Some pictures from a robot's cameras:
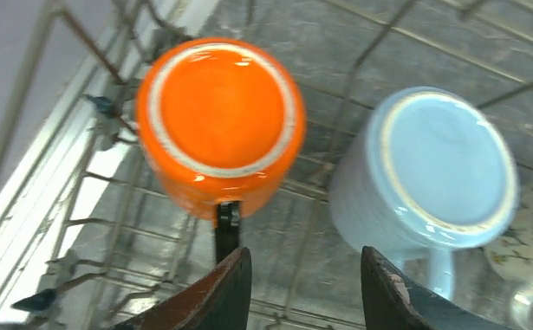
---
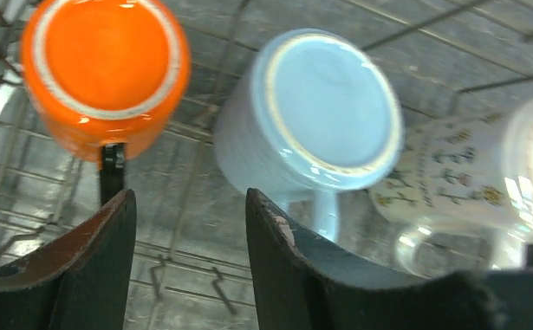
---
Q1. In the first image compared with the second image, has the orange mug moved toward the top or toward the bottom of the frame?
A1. toward the bottom

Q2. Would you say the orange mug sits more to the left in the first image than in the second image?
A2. no

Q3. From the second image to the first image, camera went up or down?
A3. up

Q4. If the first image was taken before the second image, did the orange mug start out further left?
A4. no

